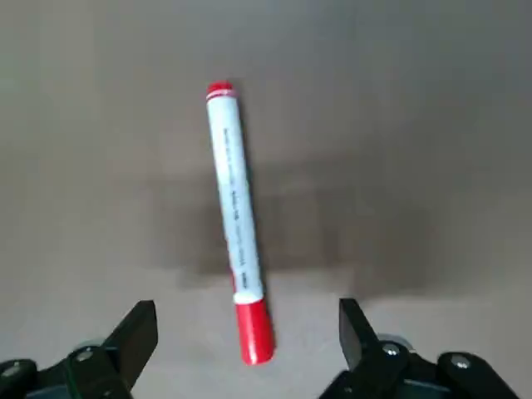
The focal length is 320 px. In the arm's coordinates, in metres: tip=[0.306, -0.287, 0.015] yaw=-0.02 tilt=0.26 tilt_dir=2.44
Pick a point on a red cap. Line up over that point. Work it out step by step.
Red cap: pixel (253, 333)
Where the gripper would land: (250, 312)
Error right in the image ≈ 0.002 m
Error up in the image ≈ -0.010 m
Image right, in the arm's axes = (cos(yaw), sin(yaw)) = (cos(-0.02), sin(-0.02)) = (1.000, -0.020)
Image up, in the arm's axes = (-sin(yaw), cos(yaw)) = (0.020, 1.000)
Move = error right × image right + error up × image up = 0.002 × (1.000, -0.020) + (-0.010) × (0.020, 1.000) = (0.002, -0.010) m
Goal = tip + move = (0.306, -0.287) + (0.002, -0.010) = (0.308, -0.297) m
Length of the move = √(0.002² + (-0.010)²) = 0.010 m
Lined up to begin with (within 0.02 m)? 0.010 < 0.02, so yes
